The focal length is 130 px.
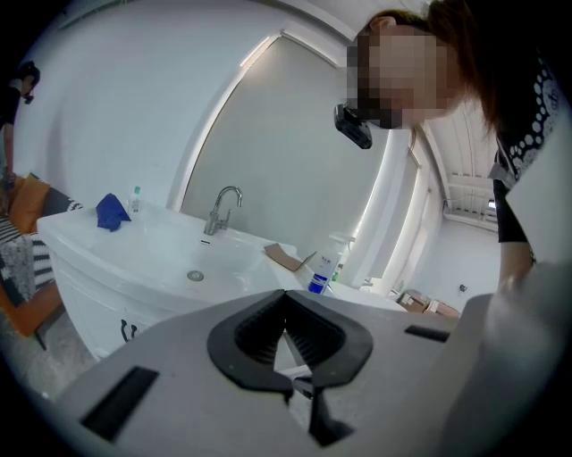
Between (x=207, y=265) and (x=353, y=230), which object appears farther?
(x=353, y=230)

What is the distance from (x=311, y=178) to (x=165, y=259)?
3.414ft

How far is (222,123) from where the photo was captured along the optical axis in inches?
27.66

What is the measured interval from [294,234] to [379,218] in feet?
3.04

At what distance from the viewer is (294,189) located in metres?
0.98

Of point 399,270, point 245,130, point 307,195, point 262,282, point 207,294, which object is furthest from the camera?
point 399,270

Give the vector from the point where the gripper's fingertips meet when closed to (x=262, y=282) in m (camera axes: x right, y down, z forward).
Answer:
(-0.096, 0.186, 0.423)

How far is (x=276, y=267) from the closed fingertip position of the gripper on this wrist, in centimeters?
50.9

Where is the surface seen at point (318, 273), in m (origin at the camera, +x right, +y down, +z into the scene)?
(0.121, 0.168, 0.444)

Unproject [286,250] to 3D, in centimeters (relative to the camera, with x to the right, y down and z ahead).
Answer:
(1.7, 15.0, 79.2)

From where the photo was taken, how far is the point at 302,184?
996mm

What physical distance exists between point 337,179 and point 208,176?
1009mm

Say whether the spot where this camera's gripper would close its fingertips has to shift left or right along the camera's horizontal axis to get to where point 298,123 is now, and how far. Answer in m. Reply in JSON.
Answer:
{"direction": "right", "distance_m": 0.108}

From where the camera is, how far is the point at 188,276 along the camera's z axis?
1.524 feet

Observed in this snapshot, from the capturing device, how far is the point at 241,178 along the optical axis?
833 millimetres

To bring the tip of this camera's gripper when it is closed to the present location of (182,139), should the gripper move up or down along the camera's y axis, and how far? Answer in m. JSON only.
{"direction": "up", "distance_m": 0.488}

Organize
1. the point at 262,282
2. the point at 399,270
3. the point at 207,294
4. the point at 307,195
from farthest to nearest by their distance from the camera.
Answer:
the point at 399,270, the point at 307,195, the point at 262,282, the point at 207,294

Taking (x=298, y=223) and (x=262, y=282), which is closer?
(x=262, y=282)

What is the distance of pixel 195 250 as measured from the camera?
1.739ft

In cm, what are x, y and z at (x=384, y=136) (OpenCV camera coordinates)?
(122.3, -108.3, 122.1)

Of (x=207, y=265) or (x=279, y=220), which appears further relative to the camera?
(x=279, y=220)

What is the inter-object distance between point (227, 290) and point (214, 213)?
349 millimetres

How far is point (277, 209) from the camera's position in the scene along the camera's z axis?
97.1 centimetres

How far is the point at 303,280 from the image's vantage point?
1.789ft

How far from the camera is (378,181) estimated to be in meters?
1.31

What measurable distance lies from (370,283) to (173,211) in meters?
2.62

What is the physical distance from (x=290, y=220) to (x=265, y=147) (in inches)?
22.06
